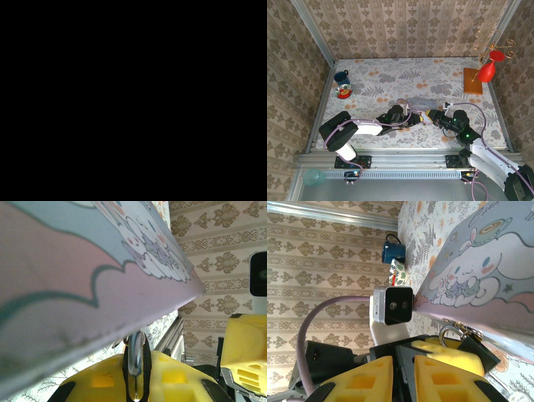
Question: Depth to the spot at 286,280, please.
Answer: 716 mm

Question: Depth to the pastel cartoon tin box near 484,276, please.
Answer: 110 mm

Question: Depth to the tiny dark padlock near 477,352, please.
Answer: 123 mm

